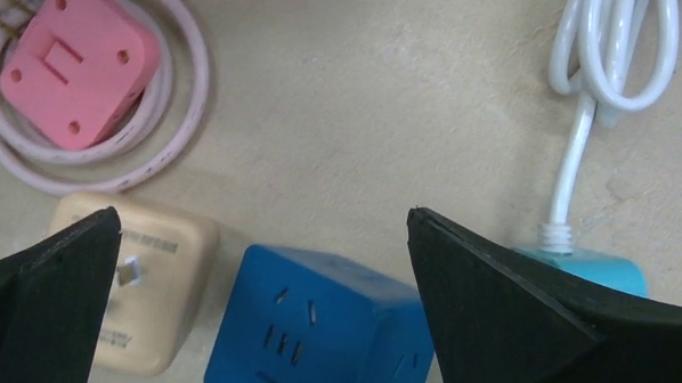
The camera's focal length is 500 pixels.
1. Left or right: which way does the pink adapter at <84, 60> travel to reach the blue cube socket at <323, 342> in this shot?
right
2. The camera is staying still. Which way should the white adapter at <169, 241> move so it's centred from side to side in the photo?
right
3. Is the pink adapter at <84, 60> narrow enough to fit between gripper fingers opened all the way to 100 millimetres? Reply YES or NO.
YES
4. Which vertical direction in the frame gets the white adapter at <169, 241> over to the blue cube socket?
down
